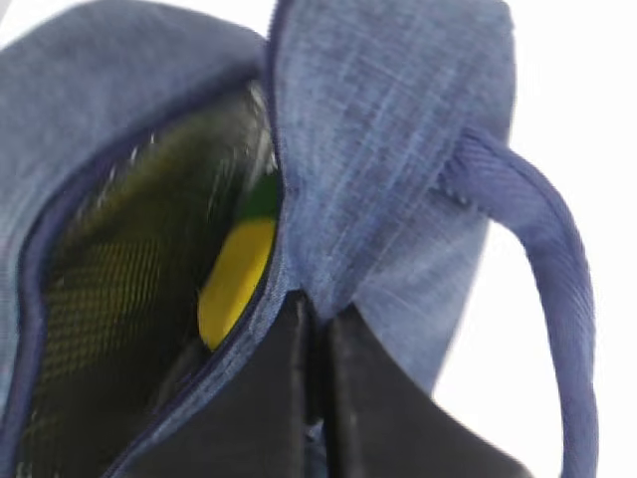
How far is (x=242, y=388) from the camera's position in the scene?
78 mm

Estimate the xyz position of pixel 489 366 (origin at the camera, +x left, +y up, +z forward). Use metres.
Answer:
(-0.106, -0.092, 0.309)

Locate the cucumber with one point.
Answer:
(262, 196)

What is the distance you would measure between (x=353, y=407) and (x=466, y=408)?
0.885 ft

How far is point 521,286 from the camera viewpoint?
0.31 m

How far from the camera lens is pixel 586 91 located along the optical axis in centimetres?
30.8

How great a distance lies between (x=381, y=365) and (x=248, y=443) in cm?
3.0

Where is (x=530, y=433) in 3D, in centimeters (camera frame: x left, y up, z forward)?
(-12.5, -12.7, 29.3)

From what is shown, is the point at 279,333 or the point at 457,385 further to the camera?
the point at 457,385

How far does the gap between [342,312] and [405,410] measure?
0.117ft

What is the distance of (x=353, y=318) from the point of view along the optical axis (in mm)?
103

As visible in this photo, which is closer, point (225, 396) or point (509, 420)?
point (225, 396)

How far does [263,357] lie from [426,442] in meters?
0.04

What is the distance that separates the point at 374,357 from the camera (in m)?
0.09

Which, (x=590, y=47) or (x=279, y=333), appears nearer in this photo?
(x=279, y=333)

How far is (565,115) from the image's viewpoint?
12.26 inches

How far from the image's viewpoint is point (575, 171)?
0.30m

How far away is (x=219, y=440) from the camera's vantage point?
0.06 metres
